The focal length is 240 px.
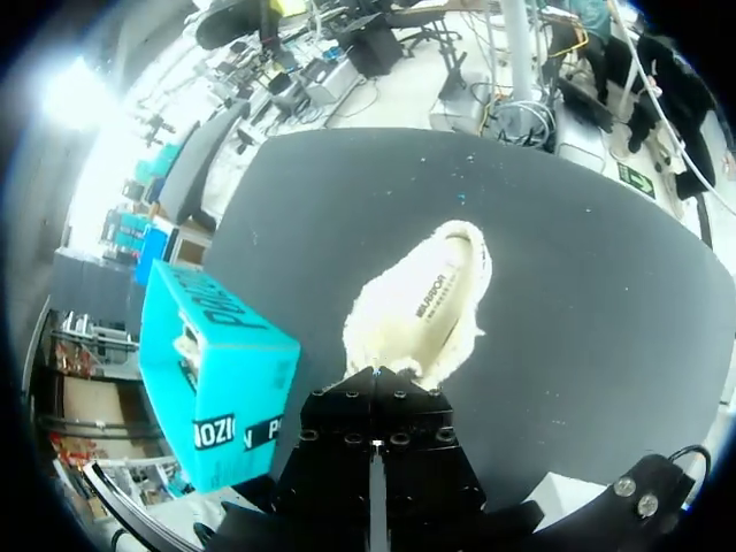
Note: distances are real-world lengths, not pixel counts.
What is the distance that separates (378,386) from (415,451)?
36 mm

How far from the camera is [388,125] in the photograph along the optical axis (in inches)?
51.86

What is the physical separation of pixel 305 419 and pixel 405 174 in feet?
1.073

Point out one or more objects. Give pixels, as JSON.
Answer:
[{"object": "shoe", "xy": [419, 305]}]

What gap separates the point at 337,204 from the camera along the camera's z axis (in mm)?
358

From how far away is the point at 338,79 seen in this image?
1370 millimetres

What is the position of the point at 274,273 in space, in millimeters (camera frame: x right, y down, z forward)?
(-179, -21, 386)

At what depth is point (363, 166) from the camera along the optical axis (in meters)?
0.355

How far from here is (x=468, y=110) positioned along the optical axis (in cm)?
77.0

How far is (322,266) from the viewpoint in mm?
344

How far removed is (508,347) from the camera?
226 millimetres

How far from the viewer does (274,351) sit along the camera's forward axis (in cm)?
28.3

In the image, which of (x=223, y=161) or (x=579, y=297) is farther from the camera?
(x=223, y=161)

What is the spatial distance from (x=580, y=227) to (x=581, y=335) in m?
0.127

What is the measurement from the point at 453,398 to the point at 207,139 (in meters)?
1.545

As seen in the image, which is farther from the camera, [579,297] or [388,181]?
[388,181]

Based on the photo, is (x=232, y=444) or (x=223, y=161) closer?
(x=232, y=444)

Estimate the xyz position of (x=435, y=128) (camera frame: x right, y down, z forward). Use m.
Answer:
(0.255, -0.717, 0.918)
